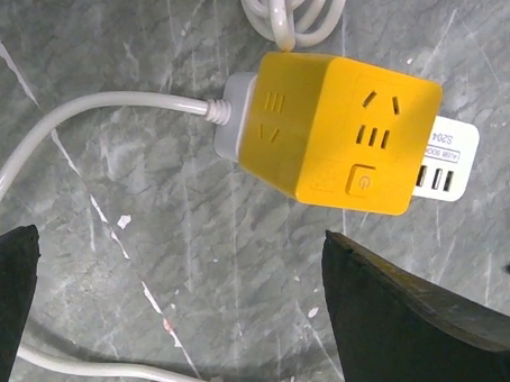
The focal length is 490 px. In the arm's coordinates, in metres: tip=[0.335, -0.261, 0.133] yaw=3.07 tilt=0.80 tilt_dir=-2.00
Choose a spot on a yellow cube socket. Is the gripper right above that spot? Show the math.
Yellow cube socket: pixel (340, 114)
Where the gripper would land: (113, 182)
Offset right in the image ≈ 0.074 m
Offset up in the image ≈ 0.037 m
Image right, in the arm's axes = (cos(yaw), sin(yaw)) = (cos(3.07), sin(3.07)) = (-0.997, 0.072)
Image up, in the arm's axes = (-sin(yaw), cos(yaw)) = (-0.072, -0.997)
Move = offset right * image right + offset up * image up = 0.074 * (-0.997, 0.072) + 0.037 * (-0.072, -0.997) = (-0.076, -0.032) m
New position = tip + move = (0.335, -0.261) + (-0.076, -0.032) = (0.259, -0.293) m
Distance to move = sqrt((-0.076)^2 + (-0.032)^2) = 0.082 m
Lined up (within 0.02 m)? 0.082 >= 0.02, so no
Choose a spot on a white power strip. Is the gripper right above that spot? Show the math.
White power strip: pixel (443, 172)
Where the gripper would land: (113, 182)
Offset right in the image ≈ 0.193 m
Offset up in the image ≈ 0.003 m
Image right, in the arm's axes = (cos(yaw), sin(yaw)) = (cos(3.07), sin(3.07)) = (-0.997, 0.072)
Image up, in the arm's axes = (-sin(yaw), cos(yaw)) = (-0.072, -0.997)
Move = offset right * image right + offset up * image up = 0.193 * (-0.997, 0.072) + 0.003 * (-0.072, -0.997) = (-0.193, 0.011) m
New position = tip + move = (0.335, -0.261) + (-0.193, 0.011) = (0.142, -0.250) m
Distance to move = sqrt((-0.193)^2 + 0.011^2) = 0.193 m
Lined up (within 0.02 m)? 0.193 >= 0.02, so no
